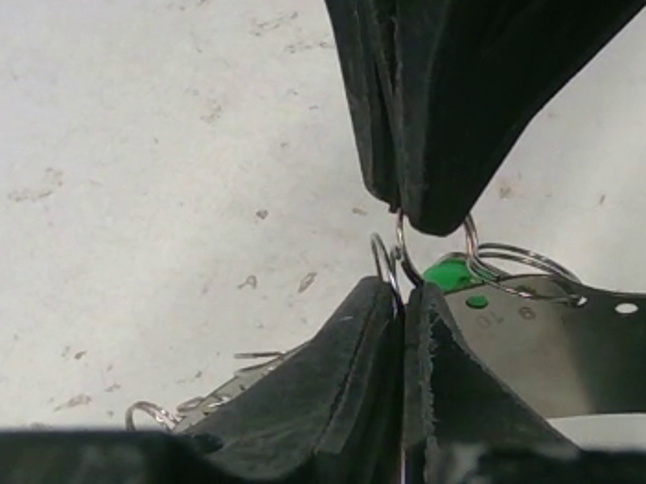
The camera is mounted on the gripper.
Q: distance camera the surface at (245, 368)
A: 0.320 m
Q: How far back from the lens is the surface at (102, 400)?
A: 0.314 m
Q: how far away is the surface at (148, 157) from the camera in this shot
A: 0.397 m
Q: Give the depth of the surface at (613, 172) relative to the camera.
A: 0.346 m
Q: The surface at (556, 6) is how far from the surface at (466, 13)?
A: 0.023 m
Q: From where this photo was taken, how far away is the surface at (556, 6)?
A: 0.122 m
